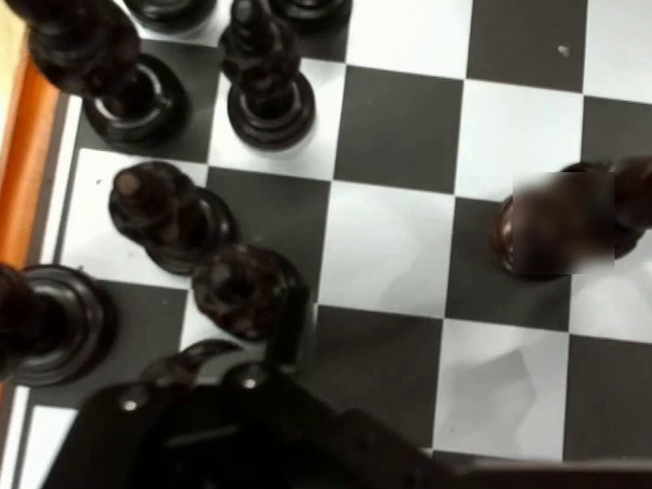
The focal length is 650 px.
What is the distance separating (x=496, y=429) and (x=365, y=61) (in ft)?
0.414

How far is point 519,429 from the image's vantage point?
0.649 feet

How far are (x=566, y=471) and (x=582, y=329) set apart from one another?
4.67 inches

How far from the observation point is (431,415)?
0.199 metres

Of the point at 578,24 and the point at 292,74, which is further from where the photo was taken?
the point at 578,24

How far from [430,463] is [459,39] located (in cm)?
16.7

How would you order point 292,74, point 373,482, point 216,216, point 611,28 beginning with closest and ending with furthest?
1. point 373,482
2. point 292,74
3. point 216,216
4. point 611,28

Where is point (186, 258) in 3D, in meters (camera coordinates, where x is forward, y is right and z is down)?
(0.186, -0.039, 0.004)

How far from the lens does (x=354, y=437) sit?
0.091m

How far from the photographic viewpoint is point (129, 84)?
0.613 feet

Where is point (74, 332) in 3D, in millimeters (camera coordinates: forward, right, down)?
(191, -71, 25)

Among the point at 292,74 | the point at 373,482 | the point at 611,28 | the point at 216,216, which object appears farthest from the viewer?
the point at 611,28

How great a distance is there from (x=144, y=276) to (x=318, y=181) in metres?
0.062

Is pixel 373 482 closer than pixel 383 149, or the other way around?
pixel 373 482

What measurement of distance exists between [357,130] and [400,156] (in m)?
0.016

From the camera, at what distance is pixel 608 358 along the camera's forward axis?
0.656 ft

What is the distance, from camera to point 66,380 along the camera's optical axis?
19.3cm

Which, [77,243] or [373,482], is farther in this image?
[77,243]

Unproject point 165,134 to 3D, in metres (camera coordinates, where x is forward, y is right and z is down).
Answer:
(0.208, -0.050, -0.034)

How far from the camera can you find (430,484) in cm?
8.2

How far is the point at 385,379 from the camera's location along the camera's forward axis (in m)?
0.201

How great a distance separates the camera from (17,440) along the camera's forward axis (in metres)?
0.202

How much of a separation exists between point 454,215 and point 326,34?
0.244 feet
